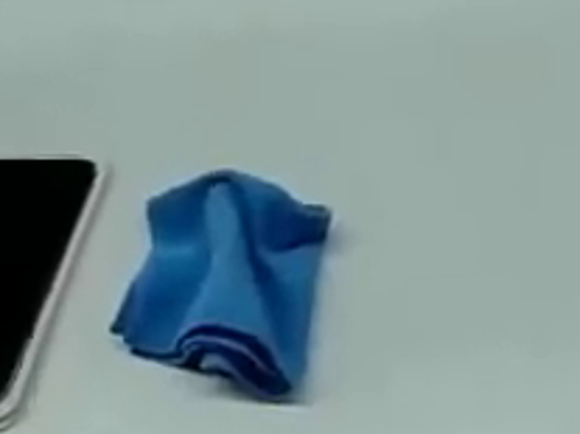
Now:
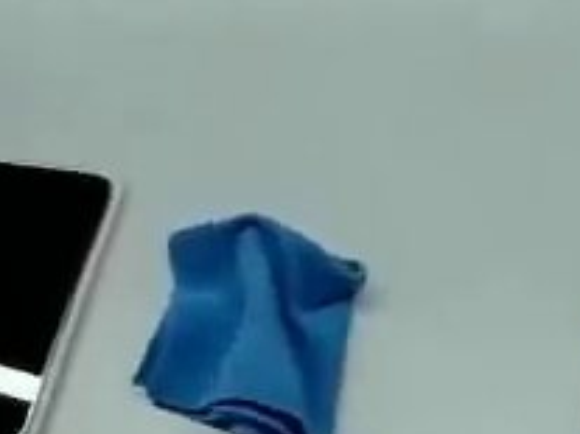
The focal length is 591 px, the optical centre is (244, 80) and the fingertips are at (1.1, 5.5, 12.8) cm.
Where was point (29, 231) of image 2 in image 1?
[18, 217]
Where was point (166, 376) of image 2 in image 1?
[143, 324]
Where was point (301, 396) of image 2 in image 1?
[269, 329]
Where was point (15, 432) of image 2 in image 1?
out of view
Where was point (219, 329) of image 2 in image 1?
[193, 277]
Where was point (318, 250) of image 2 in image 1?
[284, 196]
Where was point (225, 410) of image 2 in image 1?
[195, 341]
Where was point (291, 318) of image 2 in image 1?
[258, 258]
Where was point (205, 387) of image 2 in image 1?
[178, 328]
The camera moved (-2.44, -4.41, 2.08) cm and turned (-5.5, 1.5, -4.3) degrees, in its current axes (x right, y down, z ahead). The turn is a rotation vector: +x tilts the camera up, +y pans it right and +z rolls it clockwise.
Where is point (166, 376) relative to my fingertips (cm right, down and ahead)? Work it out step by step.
Same point in image 1: (143, 324)
Lens distortion: too large to triangulate
Depth by eye ≈ 22.0 cm
Right of the camera ≈ -3.2 cm
Down from the camera ≈ 12.2 cm
From the fingertips = (right, down, depth) - fingertips = (-3.2, 12.2, 22.0) - (1.1, 5.5, 12.8) = (-4.3, 6.7, 9.2) cm
Would the fingertips close on that exact spot? no
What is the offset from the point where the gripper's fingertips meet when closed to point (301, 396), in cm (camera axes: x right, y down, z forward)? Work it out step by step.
Same point in image 1: (269, 329)
Lens distortion: too large to triangulate
Depth by eye ≈ 19.9 cm
Right of the camera ≈ 2.1 cm
Down from the camera ≈ 11.9 cm
From the fingertips = (right, down, depth) - fingertips = (2.1, 11.9, 19.9) - (1.1, 5.5, 12.8) = (1.0, 6.4, 7.1) cm
Would the fingertips close on that exact spot? no
